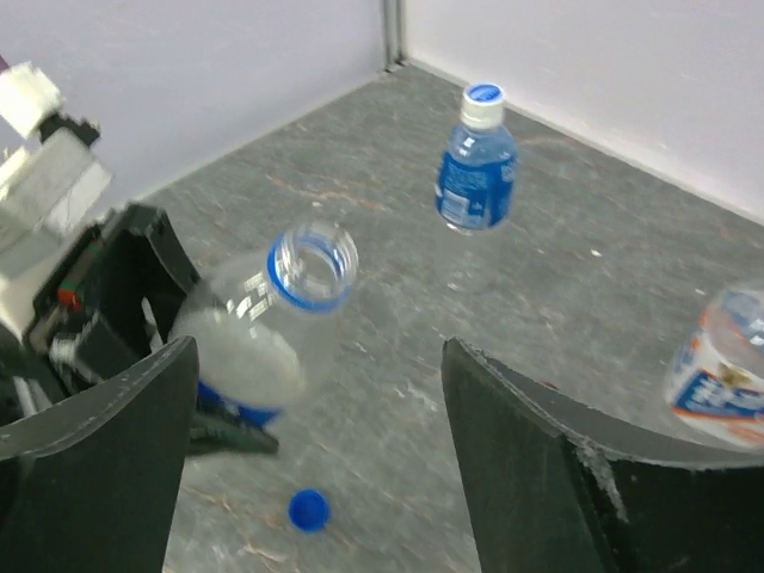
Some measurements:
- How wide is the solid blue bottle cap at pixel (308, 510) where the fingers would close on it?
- around 0.033m
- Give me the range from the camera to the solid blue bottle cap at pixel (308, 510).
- around 0.407m
